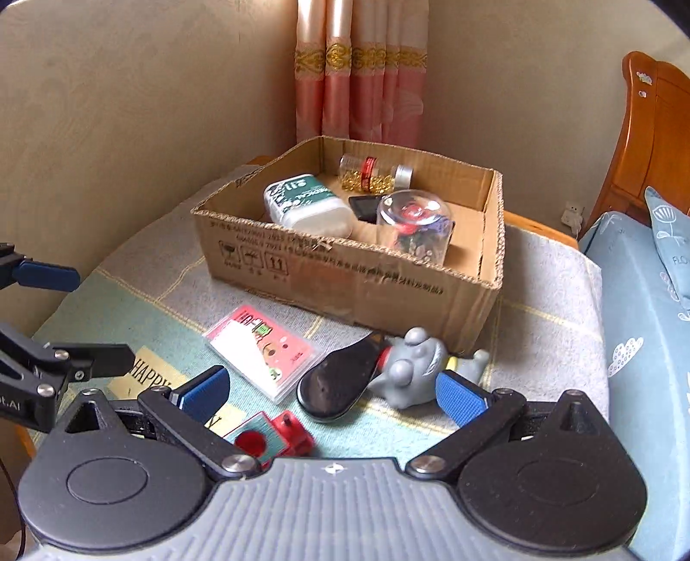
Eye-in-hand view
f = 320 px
### Depth reading at the point at column 231, row 263?
10.8 in

### What is the distance between the camera and the point at column 149, row 218?
15.6 in

### Which of the two, the point at column 116, row 214 or the point at column 578, row 401, is further from the camera?
the point at column 116, row 214

### The point at column 497, row 404 nearer to the lens than the point at column 125, row 110? Write 1 for yes and 0 for no.
1

### Work out how far the point at column 149, row 218 is from the point at column 125, row 110.
6.3 in

### Can you tell how far the point at column 444, row 188 is from the camera?
15.3 in

